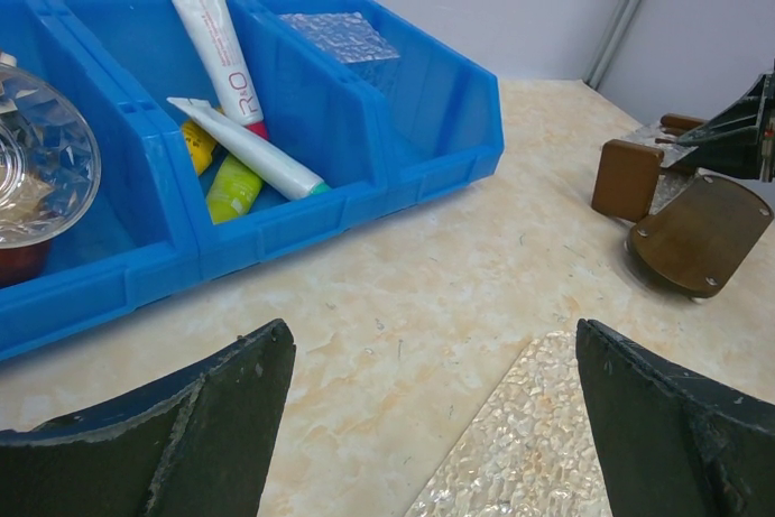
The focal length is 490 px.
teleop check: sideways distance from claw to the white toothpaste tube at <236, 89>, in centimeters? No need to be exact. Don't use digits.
Left: eighteen centimetres

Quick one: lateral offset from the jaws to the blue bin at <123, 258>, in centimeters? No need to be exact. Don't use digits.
Left: seventeen centimetres

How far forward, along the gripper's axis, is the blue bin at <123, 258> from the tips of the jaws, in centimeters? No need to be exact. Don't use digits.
Ten centimetres

